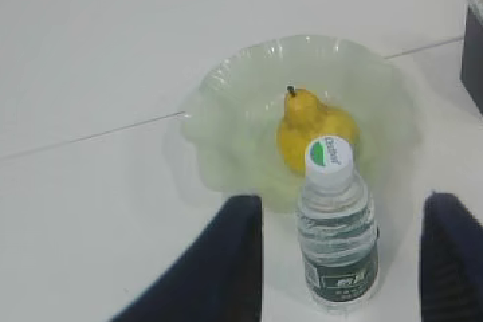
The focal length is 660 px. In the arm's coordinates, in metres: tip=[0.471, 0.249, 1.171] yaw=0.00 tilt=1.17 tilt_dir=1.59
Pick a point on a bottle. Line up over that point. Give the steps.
Bottle: pixel (338, 232)
Spot straight below the gripper: below the image
Error right in the image ≈ -0.008 m
Error up in the image ≈ 0.182 m
Image right, in the arm's axes = (cos(yaw), sin(yaw)) = (cos(0.00), sin(0.00)) = (1.000, 0.000)
Image up, in the arm's axes = (-sin(yaw), cos(yaw)) = (0.000, 1.000)
Move = error right * image right + error up * image up = -0.008 * (1.000, 0.000) + 0.182 * (0.000, 1.000) = (-0.008, 0.182) m
Target = tip + move = (0.471, 0.249) + (-0.008, 0.182) = (0.463, 0.431) m
Length of the move = sqrt((-0.008)^2 + 0.182^2) = 0.182 m
Lined up to begin with (within 0.02 m)? 0.182 >= 0.02, so no
